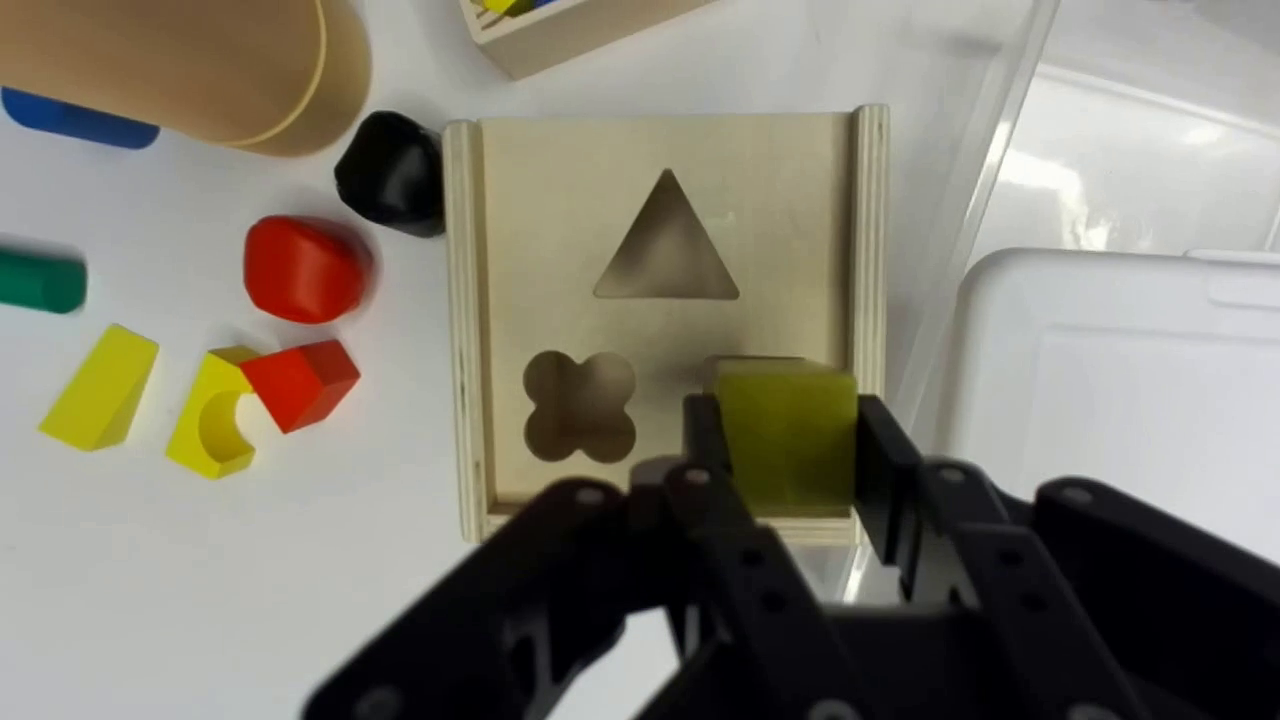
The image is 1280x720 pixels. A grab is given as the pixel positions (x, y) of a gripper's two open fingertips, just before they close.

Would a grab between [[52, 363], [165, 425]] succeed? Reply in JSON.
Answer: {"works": true}

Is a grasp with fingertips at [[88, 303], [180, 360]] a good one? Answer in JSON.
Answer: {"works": false, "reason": "misses"}

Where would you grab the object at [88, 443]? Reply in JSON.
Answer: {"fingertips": [[67, 372], [152, 411]]}

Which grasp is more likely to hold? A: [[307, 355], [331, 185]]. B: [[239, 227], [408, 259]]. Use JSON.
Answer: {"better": "B", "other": "blocked"}

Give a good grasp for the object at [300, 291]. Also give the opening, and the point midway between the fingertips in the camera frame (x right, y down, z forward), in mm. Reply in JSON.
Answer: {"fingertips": [[241, 248], [401, 292]], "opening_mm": 86, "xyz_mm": [-165, -47, 373]}

